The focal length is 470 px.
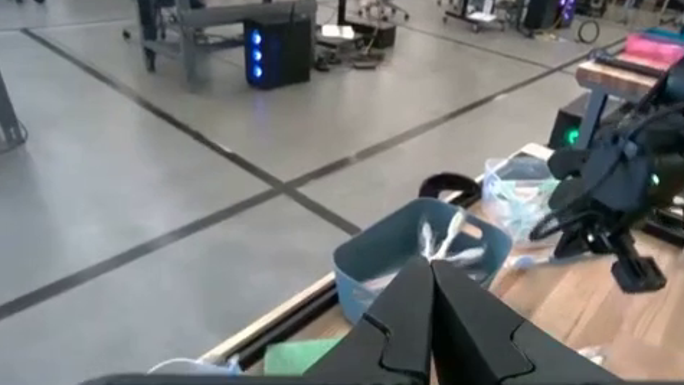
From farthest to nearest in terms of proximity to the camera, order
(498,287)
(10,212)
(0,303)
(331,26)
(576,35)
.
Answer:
(576,35) > (331,26) > (10,212) > (0,303) > (498,287)

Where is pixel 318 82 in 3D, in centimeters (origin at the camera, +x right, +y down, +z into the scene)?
(-17.9, -89.1, 387.1)

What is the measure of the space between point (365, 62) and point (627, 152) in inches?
163.46

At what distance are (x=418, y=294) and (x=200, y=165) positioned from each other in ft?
8.673

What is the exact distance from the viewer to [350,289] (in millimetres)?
487

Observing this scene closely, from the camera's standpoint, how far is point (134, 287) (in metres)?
1.766

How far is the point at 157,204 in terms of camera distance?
2254mm

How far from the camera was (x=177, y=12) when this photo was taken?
10.529 feet

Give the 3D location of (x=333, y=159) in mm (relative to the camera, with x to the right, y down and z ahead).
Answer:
(-44, -191, 2742)

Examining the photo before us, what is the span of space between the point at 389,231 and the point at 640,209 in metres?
0.280

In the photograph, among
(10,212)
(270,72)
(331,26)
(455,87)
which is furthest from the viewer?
(331,26)

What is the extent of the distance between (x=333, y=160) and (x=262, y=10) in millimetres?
1532

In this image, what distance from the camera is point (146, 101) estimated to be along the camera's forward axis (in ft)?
10.867

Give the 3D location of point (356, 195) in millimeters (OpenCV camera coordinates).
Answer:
(79, 16, 2415)

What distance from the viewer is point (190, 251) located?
6.444 feet

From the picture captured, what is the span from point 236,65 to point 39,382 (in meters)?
3.088

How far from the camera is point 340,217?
2235mm

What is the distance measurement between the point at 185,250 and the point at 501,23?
5.218m

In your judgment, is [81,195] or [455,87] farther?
[455,87]

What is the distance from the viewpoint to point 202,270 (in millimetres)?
1868

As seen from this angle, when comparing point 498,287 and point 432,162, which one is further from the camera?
point 432,162

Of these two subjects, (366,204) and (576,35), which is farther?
(576,35)

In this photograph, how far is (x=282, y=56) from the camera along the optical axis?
143.35 inches
